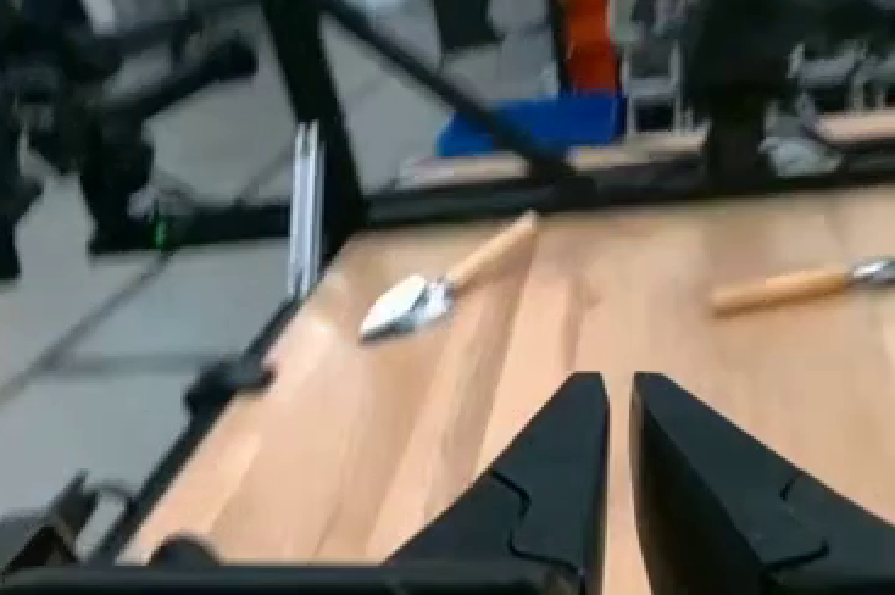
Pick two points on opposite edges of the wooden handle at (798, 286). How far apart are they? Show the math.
Real size ~ 9.2 cm
Edges: (710, 303), (847, 277)
Apparent size = sqrt((847 - 710)**2 + (303 - 277)**2) = 139 px
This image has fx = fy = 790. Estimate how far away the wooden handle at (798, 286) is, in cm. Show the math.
Distance = focal length * real size / apparent size = 790 * 9.2 / 139 = 52.3 cm
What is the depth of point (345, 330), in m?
0.567
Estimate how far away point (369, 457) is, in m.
0.436
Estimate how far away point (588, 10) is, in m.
2.621
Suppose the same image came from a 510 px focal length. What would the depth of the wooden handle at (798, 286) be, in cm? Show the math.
Distance = focal length * real size / apparent size = 510 * 9.2 / 139 = 33.8 cm
